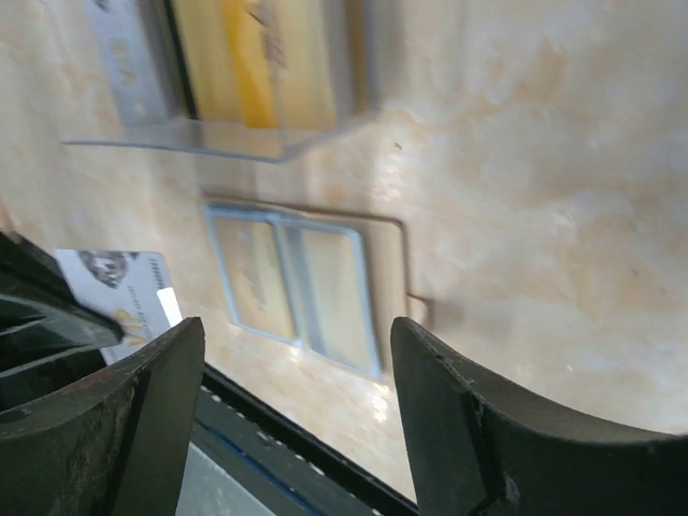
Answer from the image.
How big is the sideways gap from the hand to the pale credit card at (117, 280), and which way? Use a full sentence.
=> The side offset from the fingertips to the pale credit card at (117, 280) works out to 0.085 m left.
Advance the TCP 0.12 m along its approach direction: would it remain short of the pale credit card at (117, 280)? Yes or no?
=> No
